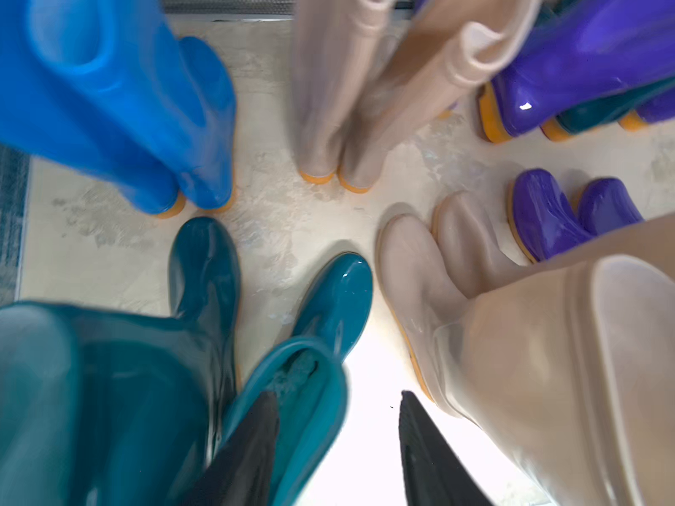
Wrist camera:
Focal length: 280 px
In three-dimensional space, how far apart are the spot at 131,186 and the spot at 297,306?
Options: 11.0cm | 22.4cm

22.4cm

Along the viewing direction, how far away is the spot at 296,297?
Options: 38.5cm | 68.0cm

38.5cm

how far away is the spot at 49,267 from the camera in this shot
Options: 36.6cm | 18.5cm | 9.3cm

36.6cm

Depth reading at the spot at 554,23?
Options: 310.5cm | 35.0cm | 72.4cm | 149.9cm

35.0cm

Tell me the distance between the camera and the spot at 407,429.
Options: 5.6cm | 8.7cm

8.7cm

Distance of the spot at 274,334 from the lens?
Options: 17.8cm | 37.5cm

37.5cm

